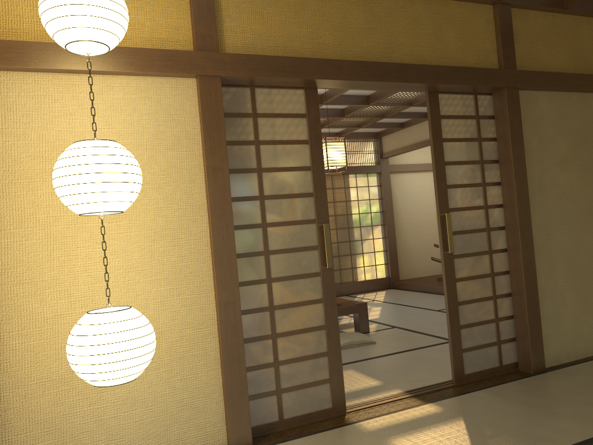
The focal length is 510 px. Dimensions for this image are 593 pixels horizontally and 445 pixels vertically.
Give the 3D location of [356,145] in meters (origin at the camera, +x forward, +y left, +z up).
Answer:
(9.70, -1.13, 1.46)

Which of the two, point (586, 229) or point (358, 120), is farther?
point (358, 120)

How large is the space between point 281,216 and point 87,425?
5.40ft

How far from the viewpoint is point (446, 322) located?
6163 mm

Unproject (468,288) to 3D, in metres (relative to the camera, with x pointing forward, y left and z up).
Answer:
(3.99, -1.34, -0.51)

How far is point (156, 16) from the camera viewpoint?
3007mm

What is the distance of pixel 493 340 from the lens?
13.3 feet

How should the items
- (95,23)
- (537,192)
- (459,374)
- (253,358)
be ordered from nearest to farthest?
(95,23) → (253,358) → (459,374) → (537,192)

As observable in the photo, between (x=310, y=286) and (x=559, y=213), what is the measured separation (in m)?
2.27

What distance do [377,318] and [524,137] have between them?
3421mm

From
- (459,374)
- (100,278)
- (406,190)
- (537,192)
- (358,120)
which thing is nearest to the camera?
(100,278)

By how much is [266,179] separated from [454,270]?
1.65 m

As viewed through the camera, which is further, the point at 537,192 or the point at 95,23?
the point at 537,192

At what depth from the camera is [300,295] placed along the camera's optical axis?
11.2 ft

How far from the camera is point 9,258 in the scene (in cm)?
265

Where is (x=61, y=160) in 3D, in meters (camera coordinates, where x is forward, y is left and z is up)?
(2.08, 0.95, 0.25)

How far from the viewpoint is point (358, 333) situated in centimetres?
558

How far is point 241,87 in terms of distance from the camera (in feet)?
10.9

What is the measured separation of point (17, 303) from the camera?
265 centimetres

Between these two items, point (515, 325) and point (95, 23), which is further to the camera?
point (515, 325)

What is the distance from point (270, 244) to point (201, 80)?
111 cm

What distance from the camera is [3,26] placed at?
2.69 meters

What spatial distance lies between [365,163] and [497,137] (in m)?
5.66
